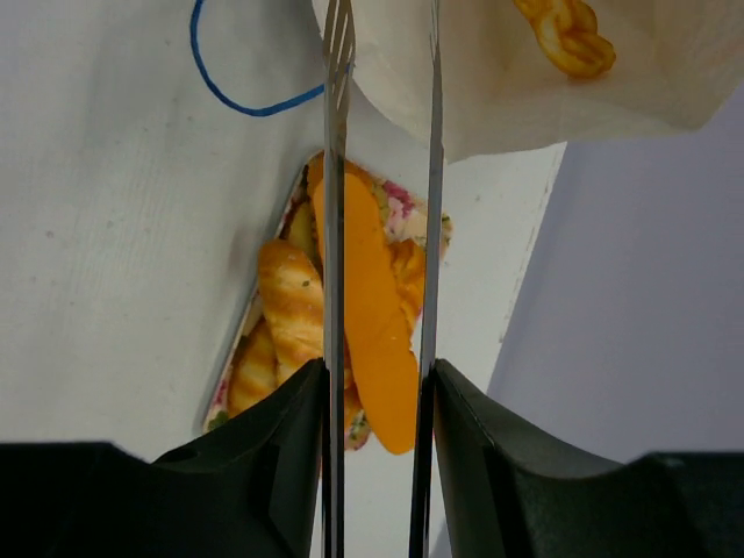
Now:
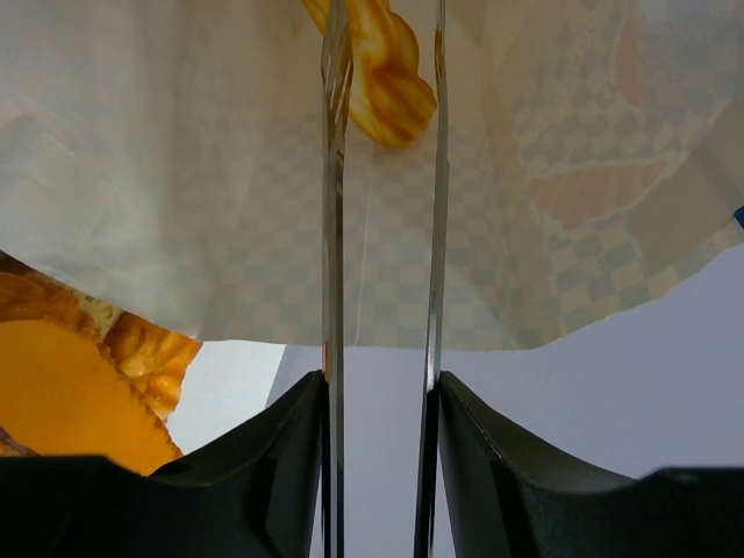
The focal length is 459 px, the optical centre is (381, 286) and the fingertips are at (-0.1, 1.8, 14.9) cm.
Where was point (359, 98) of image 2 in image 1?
[552, 39]
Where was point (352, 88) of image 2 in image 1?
[547, 34]
